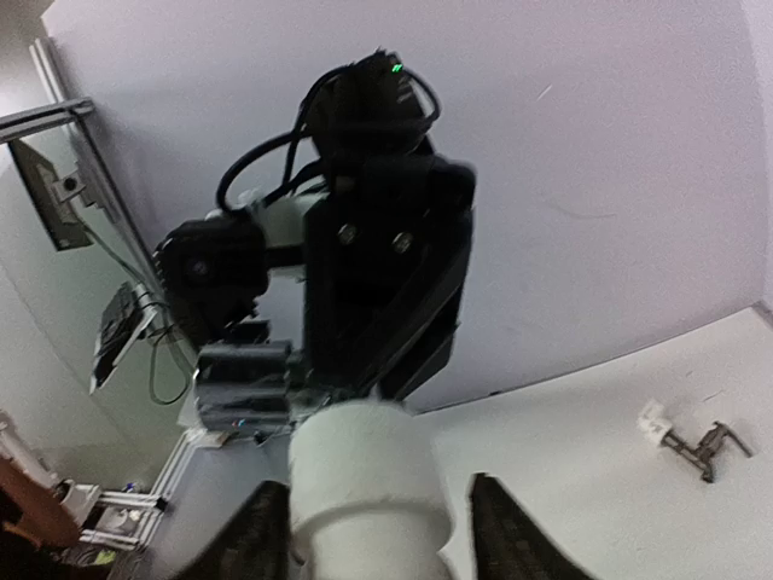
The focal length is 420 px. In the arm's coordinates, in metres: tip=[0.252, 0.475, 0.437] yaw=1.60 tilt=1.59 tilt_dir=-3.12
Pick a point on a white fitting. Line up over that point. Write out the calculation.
White fitting: pixel (368, 510)
Where the gripper would land: (386, 499)
Gap right in the picture ≈ 0.002 m
Gap up in the picture ≈ -0.014 m
Picture right, in the arm's axes = (cos(yaw), sin(yaw)) = (cos(1.60), sin(1.60)) = (-0.029, 1.000)
Picture up, in the arm's axes = (-sin(yaw), cos(yaw)) = (-1.000, -0.029)
Move = gap right * picture right + gap up * picture up = 0.002 * (-0.029, 1.000) + (-0.014) * (-1.000, -0.029) = (0.014, 0.002) m
Target = tip + move = (0.252, 0.475) + (0.014, 0.002) = (0.266, 0.477) m
Distance to move = sqrt(0.014^2 + 0.002^2) = 0.014 m
Lined up to begin with (within 0.02 m)? 0.014 < 0.02, so yes
